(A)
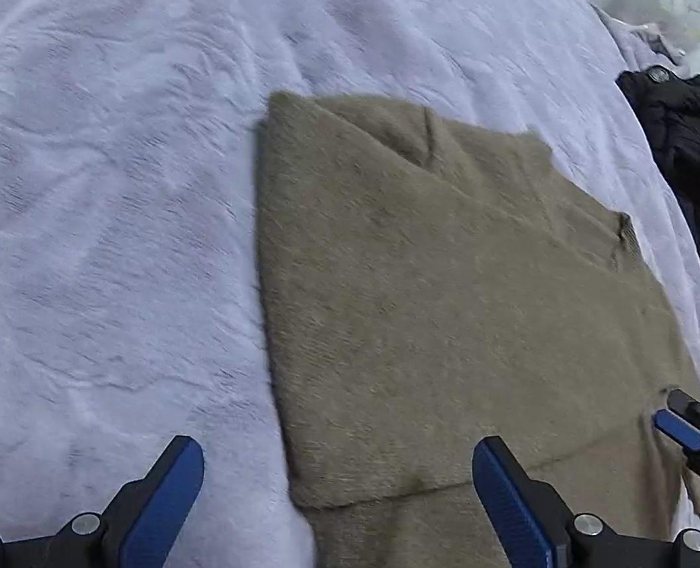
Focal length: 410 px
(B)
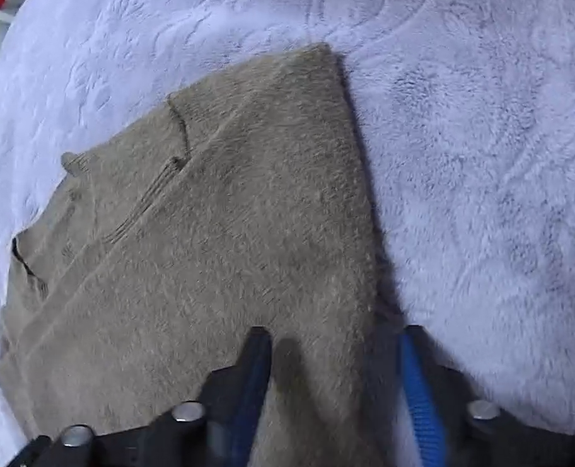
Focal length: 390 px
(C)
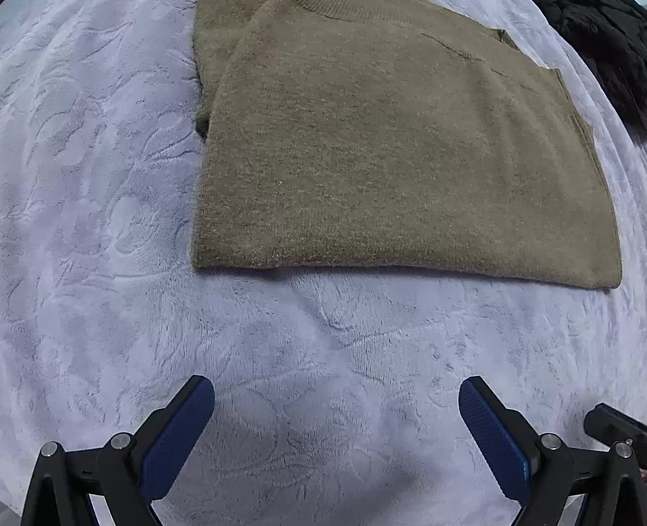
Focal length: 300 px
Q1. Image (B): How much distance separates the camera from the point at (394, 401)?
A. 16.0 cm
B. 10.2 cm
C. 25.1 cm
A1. B. 10.2 cm

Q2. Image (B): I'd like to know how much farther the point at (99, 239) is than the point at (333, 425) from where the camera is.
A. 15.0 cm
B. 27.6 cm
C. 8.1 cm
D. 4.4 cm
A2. C. 8.1 cm

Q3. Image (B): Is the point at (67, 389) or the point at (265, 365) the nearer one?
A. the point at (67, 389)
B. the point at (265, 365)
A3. B. the point at (265, 365)

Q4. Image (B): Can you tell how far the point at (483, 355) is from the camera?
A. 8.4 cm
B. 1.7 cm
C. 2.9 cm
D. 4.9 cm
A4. A. 8.4 cm

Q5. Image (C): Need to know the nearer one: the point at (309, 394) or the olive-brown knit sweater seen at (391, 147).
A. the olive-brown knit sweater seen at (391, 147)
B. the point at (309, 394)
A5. B. the point at (309, 394)

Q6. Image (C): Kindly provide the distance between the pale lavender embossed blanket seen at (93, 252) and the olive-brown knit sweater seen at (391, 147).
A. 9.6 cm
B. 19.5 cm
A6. B. 19.5 cm

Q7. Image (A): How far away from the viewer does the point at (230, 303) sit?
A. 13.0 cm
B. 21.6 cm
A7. A. 13.0 cm

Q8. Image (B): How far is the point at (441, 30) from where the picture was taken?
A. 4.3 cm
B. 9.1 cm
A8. B. 9.1 cm

